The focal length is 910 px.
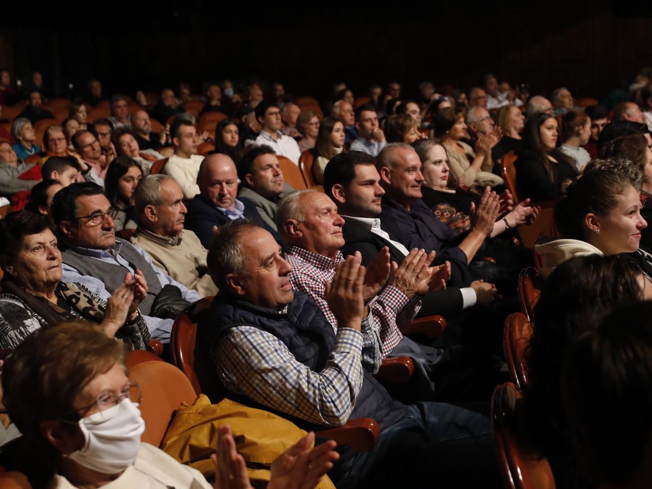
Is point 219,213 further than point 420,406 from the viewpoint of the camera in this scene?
Yes

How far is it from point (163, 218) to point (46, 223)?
1003 mm

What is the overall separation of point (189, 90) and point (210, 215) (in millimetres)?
10250

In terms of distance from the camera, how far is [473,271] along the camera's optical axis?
410 cm

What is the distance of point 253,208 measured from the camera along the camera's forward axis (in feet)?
14.8

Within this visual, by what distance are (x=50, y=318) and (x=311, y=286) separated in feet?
2.48

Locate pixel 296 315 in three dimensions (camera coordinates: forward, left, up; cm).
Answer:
(238, 8, -19)

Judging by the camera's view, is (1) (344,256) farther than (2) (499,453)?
Yes

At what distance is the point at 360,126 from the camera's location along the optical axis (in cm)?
776

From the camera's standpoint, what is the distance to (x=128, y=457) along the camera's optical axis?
1492 millimetres

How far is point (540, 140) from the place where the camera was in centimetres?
517

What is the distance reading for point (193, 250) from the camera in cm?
384

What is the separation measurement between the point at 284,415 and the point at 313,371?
0.47 feet

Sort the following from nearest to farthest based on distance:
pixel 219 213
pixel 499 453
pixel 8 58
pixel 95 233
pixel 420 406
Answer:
pixel 499 453, pixel 420 406, pixel 95 233, pixel 219 213, pixel 8 58

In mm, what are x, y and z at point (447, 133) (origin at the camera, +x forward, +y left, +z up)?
(6343, -855, 777)

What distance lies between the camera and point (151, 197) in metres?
3.70

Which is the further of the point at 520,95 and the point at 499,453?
the point at 520,95

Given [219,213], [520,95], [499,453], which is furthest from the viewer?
[520,95]

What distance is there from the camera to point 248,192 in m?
4.60

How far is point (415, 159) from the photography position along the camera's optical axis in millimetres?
3929

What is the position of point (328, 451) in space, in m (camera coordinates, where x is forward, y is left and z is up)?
(1.48, 0.00, -0.34)

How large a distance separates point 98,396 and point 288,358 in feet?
2.29

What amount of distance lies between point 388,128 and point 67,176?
2111mm
